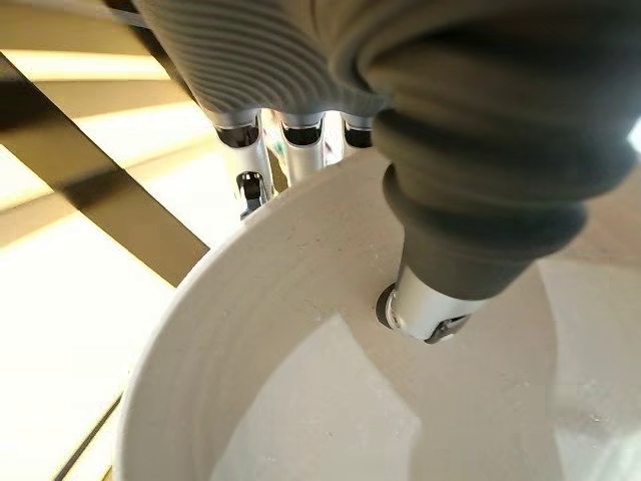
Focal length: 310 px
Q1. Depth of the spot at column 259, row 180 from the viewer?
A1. Approx. 140 millimetres.

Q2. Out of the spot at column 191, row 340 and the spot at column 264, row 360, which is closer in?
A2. The spot at column 191, row 340.

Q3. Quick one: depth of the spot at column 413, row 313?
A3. Approx. 91 millimetres.

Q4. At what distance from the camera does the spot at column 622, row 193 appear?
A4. Approx. 111 millimetres.

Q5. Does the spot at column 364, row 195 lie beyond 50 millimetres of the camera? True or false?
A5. True.

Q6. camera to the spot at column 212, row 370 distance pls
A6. Approx. 111 millimetres.

